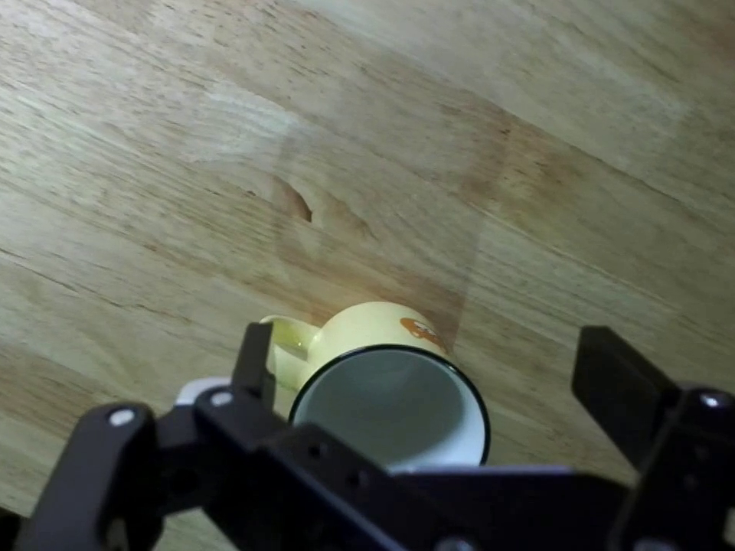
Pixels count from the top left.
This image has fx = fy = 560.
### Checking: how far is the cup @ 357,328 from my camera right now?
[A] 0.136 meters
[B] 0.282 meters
[B] 0.282 meters

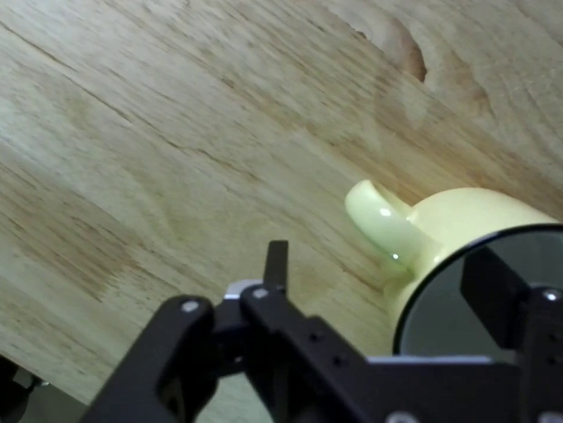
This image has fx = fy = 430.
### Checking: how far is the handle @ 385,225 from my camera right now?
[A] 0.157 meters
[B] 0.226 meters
[A] 0.157 meters

